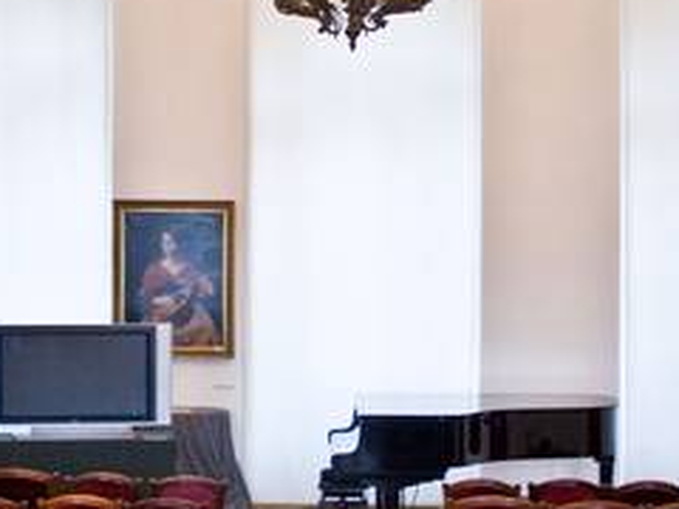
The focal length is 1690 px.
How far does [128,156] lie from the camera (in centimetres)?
1510

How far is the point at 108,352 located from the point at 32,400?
692mm

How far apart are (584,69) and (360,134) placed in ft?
6.92

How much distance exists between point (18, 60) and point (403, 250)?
3.96 meters

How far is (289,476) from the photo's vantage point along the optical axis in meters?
15.4

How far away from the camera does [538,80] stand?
14977mm

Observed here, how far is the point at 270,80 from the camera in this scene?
50.7ft

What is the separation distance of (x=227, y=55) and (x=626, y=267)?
402 cm

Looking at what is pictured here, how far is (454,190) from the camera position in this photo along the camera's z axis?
15479 millimetres

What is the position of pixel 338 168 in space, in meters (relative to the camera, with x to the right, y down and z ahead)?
(-0.02, -0.79, 15.49)

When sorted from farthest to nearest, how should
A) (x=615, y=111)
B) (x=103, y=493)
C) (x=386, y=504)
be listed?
(x=615, y=111) → (x=386, y=504) → (x=103, y=493)

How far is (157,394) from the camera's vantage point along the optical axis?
1314 cm

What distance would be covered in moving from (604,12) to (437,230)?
2.45 meters

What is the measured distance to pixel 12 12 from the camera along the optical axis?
15.5 metres

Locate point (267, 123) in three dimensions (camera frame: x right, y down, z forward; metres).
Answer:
(-0.66, -1.21, 15.45)

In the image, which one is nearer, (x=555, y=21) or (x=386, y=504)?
(x=386, y=504)

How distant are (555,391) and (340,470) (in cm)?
376

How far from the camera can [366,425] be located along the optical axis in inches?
459

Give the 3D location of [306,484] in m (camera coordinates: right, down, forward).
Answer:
(-0.30, 2.09, 15.43)

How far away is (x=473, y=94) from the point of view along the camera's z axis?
15279mm

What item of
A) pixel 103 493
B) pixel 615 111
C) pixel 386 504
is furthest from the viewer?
pixel 615 111

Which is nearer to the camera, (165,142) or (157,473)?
(157,473)
